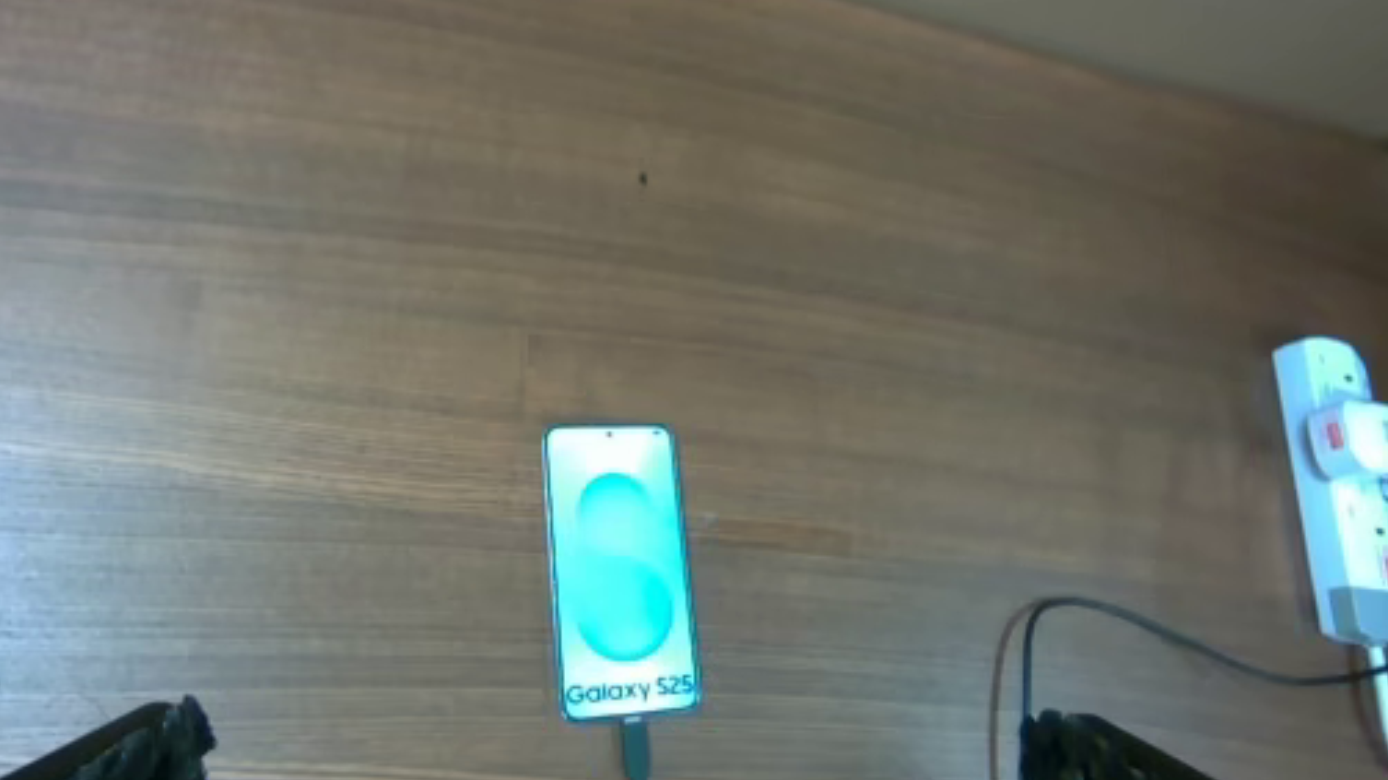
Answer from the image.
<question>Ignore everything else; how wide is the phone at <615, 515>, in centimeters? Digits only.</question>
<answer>7.0</answer>
